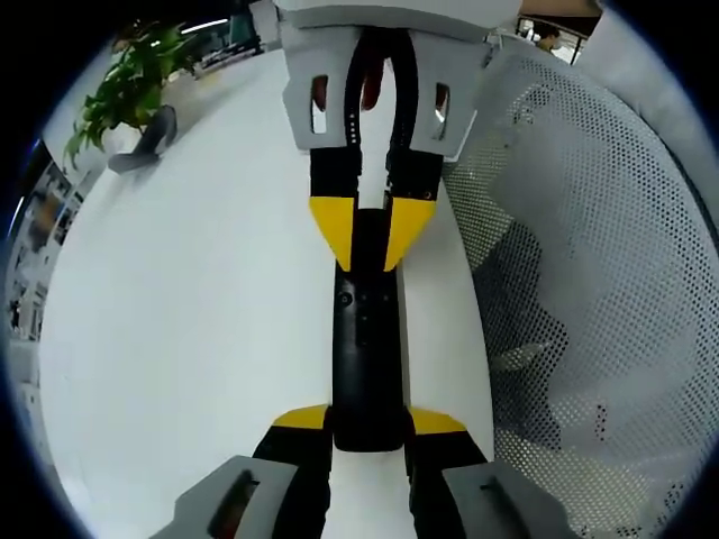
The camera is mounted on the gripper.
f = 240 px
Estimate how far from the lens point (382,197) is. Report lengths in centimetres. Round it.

18 centimetres

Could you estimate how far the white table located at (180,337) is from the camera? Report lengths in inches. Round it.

5 inches

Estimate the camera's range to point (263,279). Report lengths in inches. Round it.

6 inches

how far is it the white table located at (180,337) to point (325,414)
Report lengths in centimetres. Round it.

14 centimetres

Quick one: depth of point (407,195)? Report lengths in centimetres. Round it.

10 centimetres

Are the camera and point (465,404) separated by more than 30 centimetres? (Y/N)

N

